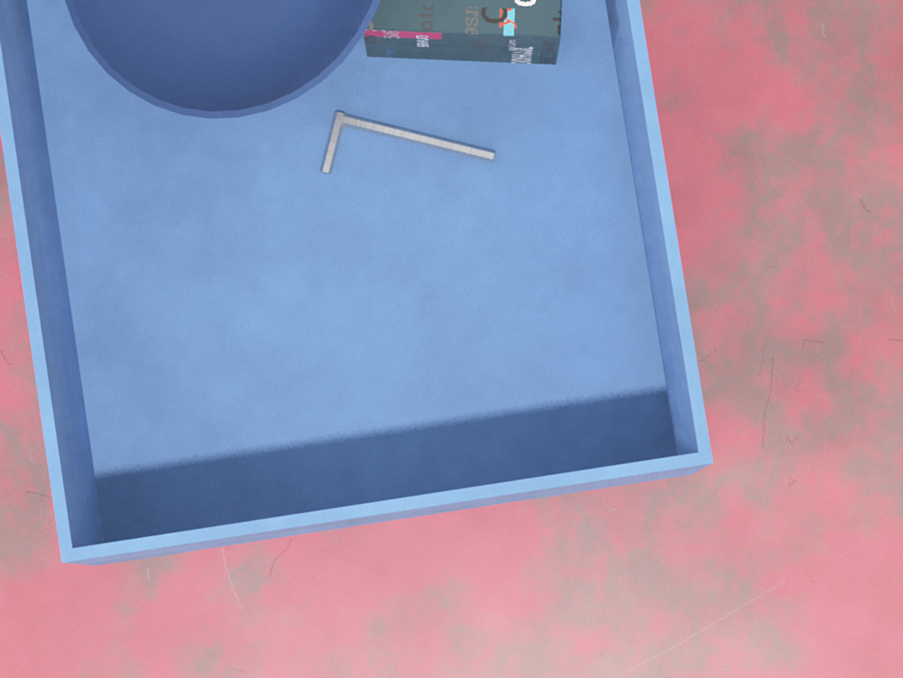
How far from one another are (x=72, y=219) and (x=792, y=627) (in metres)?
0.358

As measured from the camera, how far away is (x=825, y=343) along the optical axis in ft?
4.506

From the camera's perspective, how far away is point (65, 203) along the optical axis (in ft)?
4.517

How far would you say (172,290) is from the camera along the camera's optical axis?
1373 millimetres

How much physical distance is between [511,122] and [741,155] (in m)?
0.102

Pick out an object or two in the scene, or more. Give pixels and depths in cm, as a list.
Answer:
- hex key (395, 134): 137.4 cm

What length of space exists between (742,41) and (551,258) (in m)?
0.127

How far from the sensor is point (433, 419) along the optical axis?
4.490ft

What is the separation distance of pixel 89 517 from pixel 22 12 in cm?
22.1

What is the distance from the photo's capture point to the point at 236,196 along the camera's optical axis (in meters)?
1.377

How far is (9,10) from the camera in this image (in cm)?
131.3

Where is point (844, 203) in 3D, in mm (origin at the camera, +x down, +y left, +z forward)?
(-59, -171, 1378)

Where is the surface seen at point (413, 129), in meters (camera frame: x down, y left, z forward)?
(-0.091, 0.017, 1.379)

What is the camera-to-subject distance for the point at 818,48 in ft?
4.540

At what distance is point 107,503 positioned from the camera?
1366mm
